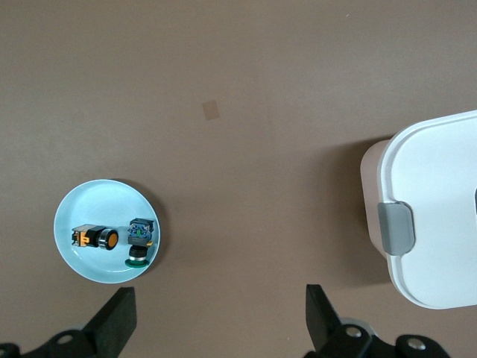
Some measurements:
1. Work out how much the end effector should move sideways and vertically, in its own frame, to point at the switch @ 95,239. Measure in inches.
9.0 left; 2.3 down
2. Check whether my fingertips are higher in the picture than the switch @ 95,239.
no
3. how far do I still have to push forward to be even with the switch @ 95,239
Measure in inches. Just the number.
12.0
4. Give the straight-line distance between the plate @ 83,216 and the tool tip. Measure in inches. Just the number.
17.1
